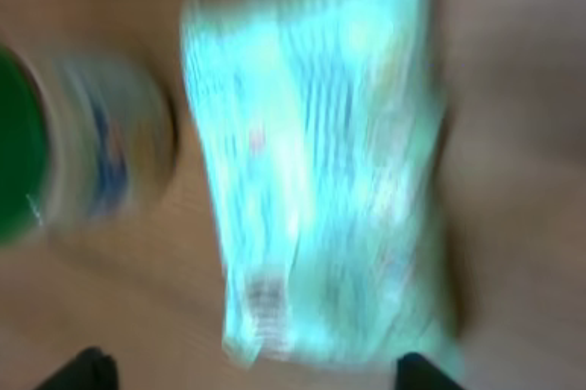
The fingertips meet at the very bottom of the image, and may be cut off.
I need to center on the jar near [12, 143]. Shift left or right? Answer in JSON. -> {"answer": "left"}
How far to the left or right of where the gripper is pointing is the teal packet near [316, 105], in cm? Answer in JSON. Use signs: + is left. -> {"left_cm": -1.4}
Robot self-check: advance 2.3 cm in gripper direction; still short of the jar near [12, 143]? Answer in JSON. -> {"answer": true}
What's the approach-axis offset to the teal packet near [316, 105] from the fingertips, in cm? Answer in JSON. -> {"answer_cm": 6.9}
